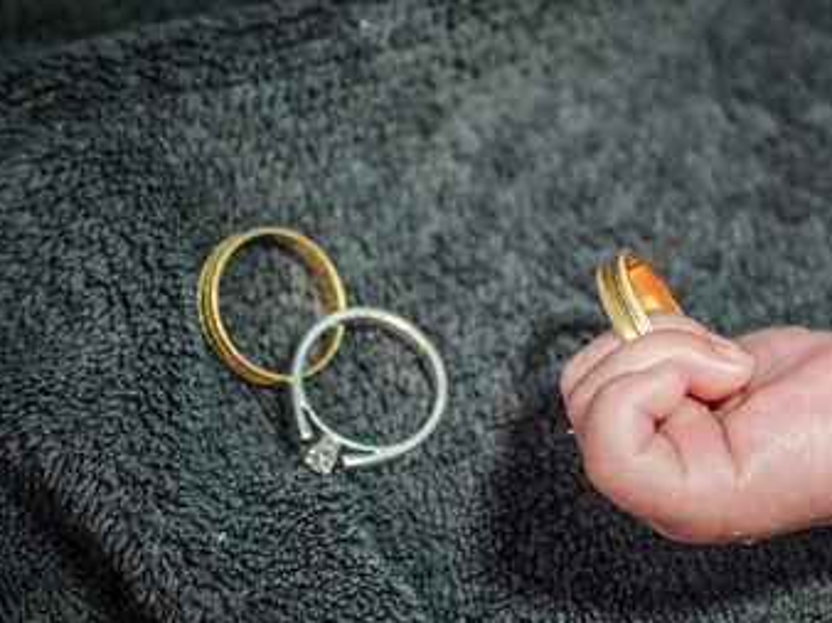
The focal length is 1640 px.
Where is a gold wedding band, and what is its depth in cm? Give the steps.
Position in the image: (212, 301)
Edges: (210, 341), (331, 262)
Span in pixels = √((331 − 210)² + (341 − 262)²) = 145 px
True span ≈ 2.0 cm
Distance = focal length × true span / span in pixels = 1640 × 2.0 / 145 = 22.6 cm
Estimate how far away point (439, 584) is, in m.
0.218
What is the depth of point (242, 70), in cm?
23.6
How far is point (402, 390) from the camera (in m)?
0.227
